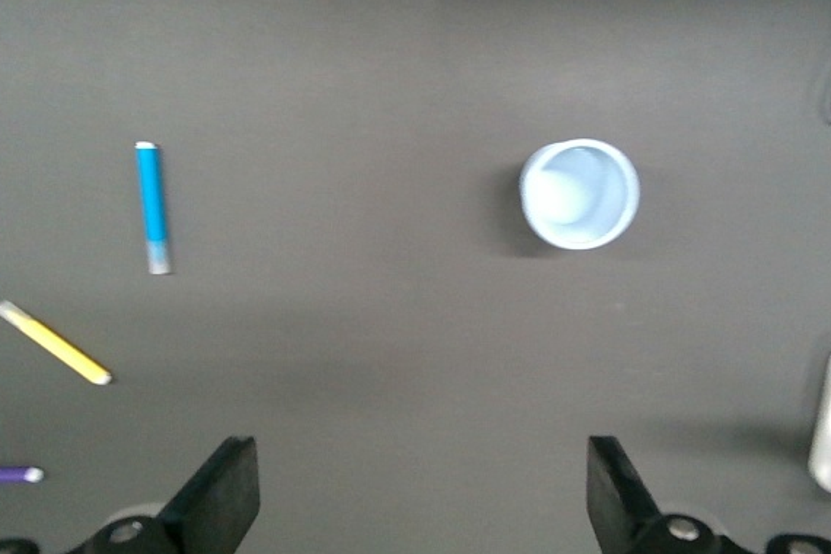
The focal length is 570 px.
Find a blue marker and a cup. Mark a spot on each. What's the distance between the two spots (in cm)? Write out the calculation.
Blue marker: at (147, 152), depth ≈ 55.4 cm
Cup: at (579, 185), depth ≈ 55.2 cm
Offset across the image ≈ 42.6 cm
Depth offset = 55.4 - 55.2 = 0.2 cm
Distance = sqrt(offset across the image^2 + depth offset^2) = sqrt(42.6^2 + 0.2^2) = 42.6 cm
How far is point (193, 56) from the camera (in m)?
0.544
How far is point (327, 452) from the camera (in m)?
0.618
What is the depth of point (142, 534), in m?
0.104
